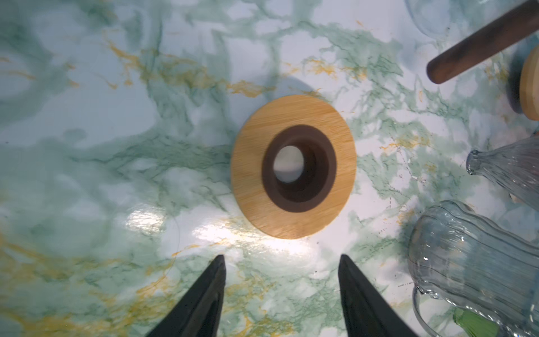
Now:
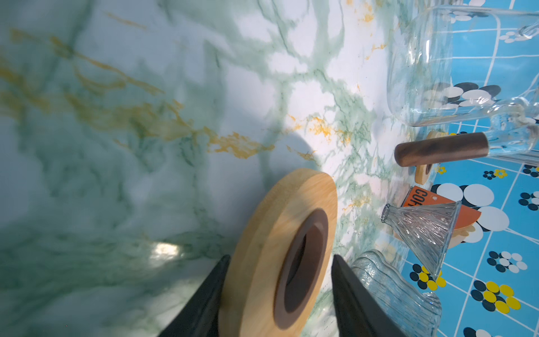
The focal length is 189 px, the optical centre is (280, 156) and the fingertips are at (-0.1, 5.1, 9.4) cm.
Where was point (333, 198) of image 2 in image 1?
[335, 120]
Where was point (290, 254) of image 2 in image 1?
[271, 151]
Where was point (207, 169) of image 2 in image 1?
[228, 105]
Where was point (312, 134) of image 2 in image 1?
[313, 74]
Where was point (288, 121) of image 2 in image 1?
[284, 67]
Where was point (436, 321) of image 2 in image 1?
out of view
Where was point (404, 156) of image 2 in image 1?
[435, 70]
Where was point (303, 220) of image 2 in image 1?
[282, 129]
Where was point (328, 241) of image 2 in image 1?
[340, 162]
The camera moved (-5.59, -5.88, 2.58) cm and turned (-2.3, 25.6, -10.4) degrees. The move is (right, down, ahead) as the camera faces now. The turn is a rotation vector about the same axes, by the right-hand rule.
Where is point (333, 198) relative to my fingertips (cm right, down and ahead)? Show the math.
In image 1: (335, 120)
Lens distortion: small
Corrected for the turn = (335, 120) rotated by (2.3, -25.6, 10.4) degrees = (255, 116)
Disparity in y = 116 - 198 = -82 px
Pixels from centre = 116 - 156 = -40 px
Depth = (focal length * move down - pixels from centre * move ahead) / disparity = (189 * (-5.88) - (-40) * 2.58) / (-82) = (-1111.32 - (-103.2)) / (-82) = -1008.12 / (-82) = 12.3 cm
Right of the camera = (x - centre x) * depth / focal length = (333 - 280) * 12.3 / 189 = 3.4 cm
Down from the camera = (y - centre y) * depth / focal length = (198 - 156) * 12.3 / 189 = 2.7 cm
Offset = (right, down, depth) - fingertips = (3.4, 2.7, 12.3) - (-0.1, 5.1, 9.4) = (3.5, -2.4, 2.9) cm
Between the fingers? no
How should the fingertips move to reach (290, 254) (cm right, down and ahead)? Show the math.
In image 1: (271, 151)
Lens distortion: small
Corrected for the turn = (271, 151) rotated by (2.3, -25.6, 10.4) degrees = (181, 132)
Disparity in y = 132 - 254 = -122 px
Pixels from centre = 132 - 156 = -24 px
Depth = (focal length * move down - pixels from centre * move ahead) / disparity = (189 * (-5.88) - (-24) * 2.58) / (-122) = (-1111.32 - (-61.92)) / (-122) = -1049.4 / (-122) = 8.6 cm
Right of the camera: about 0.4 cm
Down from the camera: about 4.2 cm
Offset = (right, down, depth) - fingertips = (0.4, 4.2, 8.6) - (-0.1, 5.1, 9.4) = (0.5, -0.9, -0.8) cm
Between the fingers? maybe
